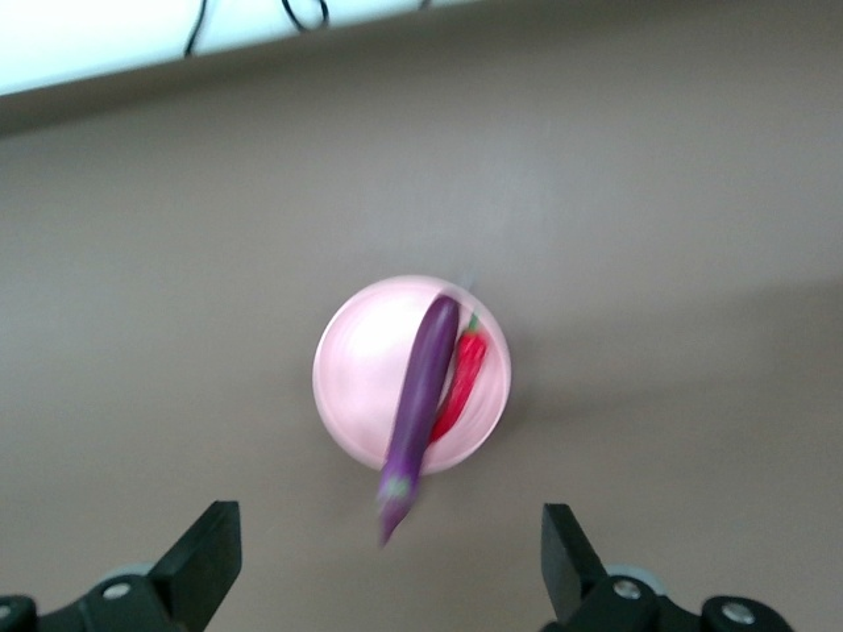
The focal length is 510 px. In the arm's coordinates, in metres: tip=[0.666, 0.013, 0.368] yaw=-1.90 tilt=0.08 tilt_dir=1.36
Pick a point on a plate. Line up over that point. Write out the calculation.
Plate: at (358, 381)
Spot straight below the gripper: (442, 351)
Gap right in the image ≈ -0.090 m
Gap up in the image ≈ -0.035 m
Image right, in the arm's axes = (cos(yaw), sin(yaw)) = (cos(-1.90), sin(-1.90)) = (-0.323, -0.946)
Image up, in the arm's axes = (-sin(yaw), cos(yaw)) = (0.946, -0.323)
Move = gap right * image right + gap up * image up = -0.090 * (-0.323, -0.946) + (-0.035) * (0.946, -0.323) = (-0.004, 0.096) m
New position = tip + move = (0.666, 0.013) + (-0.004, 0.096) = (0.662, 0.109) m
Length of the move = sqrt((-0.004)^2 + 0.096^2) = 0.096 m
Lined up to begin with (within 0.02 m)? 0.096 >= 0.02, so no
